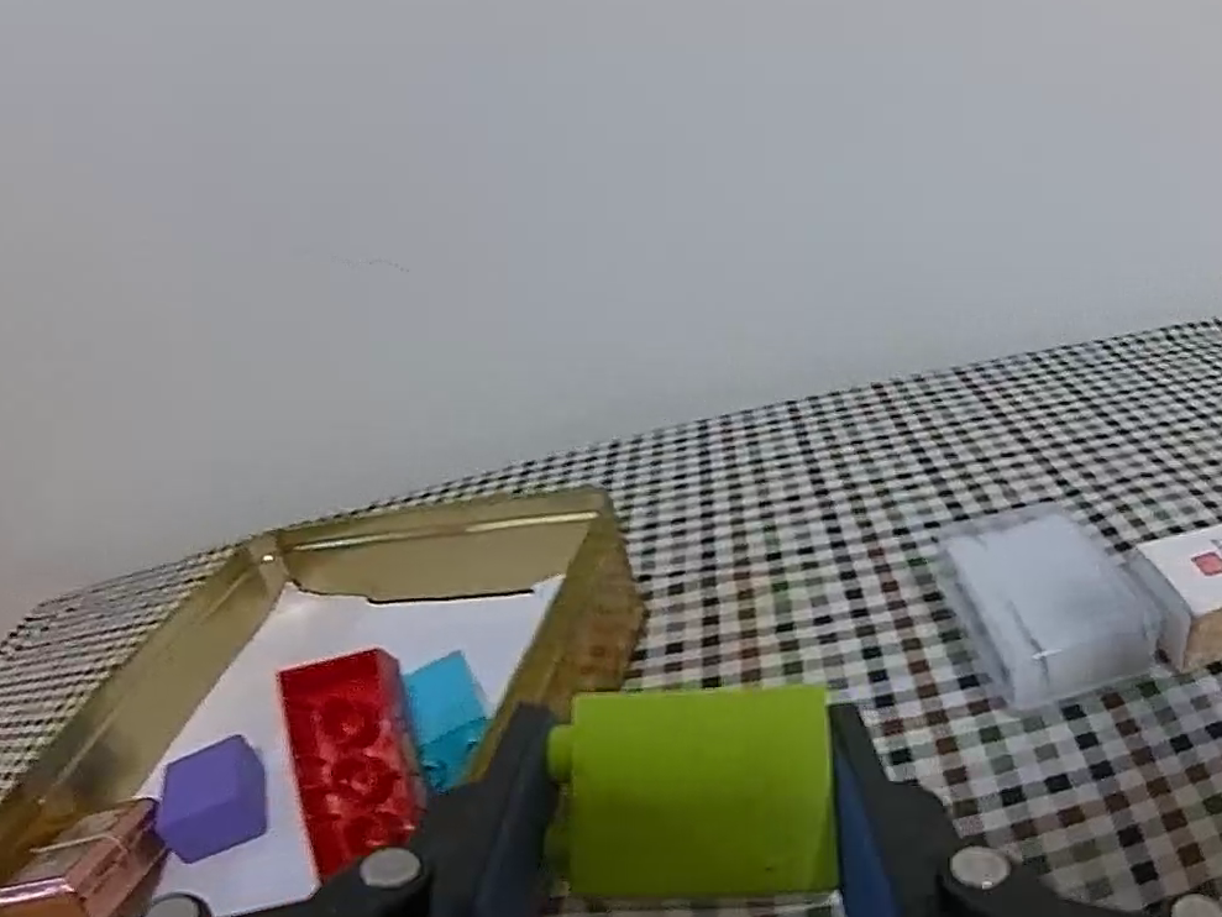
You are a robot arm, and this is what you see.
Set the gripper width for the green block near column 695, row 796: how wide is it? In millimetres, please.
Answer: My estimate is 36 mm.
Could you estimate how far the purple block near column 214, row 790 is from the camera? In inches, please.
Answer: Roughly 8 in.
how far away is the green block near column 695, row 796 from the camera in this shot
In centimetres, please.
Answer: It's about 10 cm away.
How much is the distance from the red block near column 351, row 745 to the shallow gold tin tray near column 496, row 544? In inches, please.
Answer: Somewhere around 6 in.
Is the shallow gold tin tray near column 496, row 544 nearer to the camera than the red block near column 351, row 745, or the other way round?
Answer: The red block, I think.
